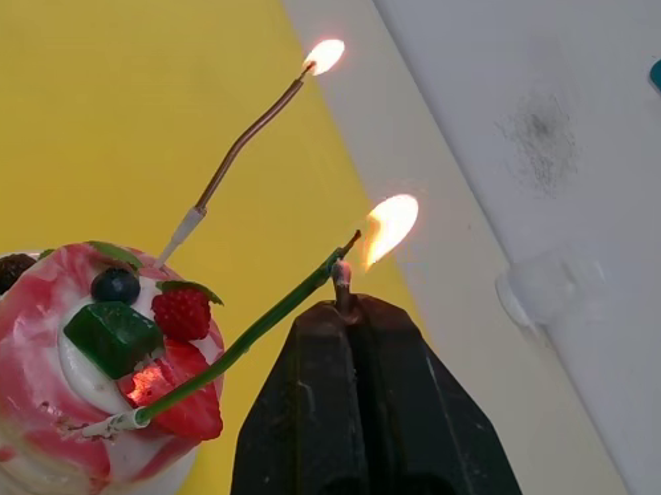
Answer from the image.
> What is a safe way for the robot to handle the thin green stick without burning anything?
Keep well clear of its burning tip and hold it only by the end away from the flame.
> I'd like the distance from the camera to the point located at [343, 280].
about 103mm
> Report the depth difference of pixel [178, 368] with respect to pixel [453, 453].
about 92mm
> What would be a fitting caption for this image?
A robot gripper lights candles on a berry-topped dessert.
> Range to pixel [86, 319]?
about 141mm
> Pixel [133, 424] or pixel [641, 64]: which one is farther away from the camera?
pixel [641, 64]
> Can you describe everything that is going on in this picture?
A dark gripper reaches in from the bottom of the view, holding something with its tip by a flame next to a green candle. The candle and a second, brownish one that is also lit stand in a pink and white dessert topped with berries and a green block. Behind them are a yellow surface and a pale area with a dark smudge and a clear plastic-looking item.
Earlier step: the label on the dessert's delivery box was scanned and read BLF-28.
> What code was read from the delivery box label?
The label read BLF-28.
